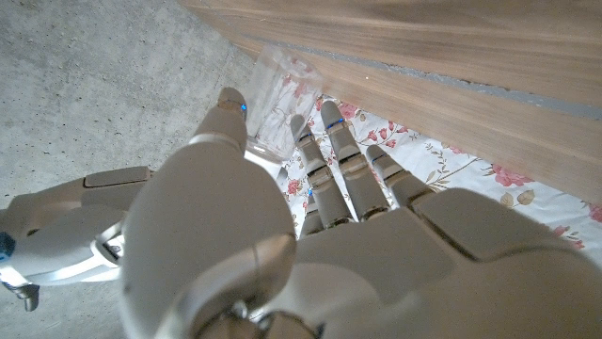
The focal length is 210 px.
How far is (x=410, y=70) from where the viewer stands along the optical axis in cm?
24.1

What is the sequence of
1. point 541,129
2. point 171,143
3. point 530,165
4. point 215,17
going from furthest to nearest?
point 171,143 → point 215,17 → point 530,165 → point 541,129

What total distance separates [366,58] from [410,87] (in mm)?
70

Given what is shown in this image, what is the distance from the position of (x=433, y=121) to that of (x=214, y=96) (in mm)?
697

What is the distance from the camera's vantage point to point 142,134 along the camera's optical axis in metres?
0.678

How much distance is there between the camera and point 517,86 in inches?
6.77

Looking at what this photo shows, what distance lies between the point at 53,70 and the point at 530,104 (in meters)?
0.866

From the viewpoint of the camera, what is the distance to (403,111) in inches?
15.32

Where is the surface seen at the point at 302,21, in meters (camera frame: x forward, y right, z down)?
(0.281, 0.008, -0.190)

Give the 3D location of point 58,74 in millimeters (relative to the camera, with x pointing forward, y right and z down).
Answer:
(510, -579, -224)

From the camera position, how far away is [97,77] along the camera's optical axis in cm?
55.4

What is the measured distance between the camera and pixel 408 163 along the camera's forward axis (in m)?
0.482

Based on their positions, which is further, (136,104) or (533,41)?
(136,104)

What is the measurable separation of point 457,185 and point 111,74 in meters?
0.883

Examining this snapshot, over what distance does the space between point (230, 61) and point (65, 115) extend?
47.9 centimetres

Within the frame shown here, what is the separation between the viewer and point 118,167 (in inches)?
26.55

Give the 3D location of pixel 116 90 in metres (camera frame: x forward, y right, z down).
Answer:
(0.590, -0.508, -0.218)

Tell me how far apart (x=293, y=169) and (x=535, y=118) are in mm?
574

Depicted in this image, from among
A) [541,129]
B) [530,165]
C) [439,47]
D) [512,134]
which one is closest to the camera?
[439,47]

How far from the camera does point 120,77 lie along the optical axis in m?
0.583

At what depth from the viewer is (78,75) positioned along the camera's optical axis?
531 mm

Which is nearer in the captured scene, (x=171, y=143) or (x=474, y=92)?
(x=474, y=92)

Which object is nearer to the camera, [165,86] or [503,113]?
[503,113]
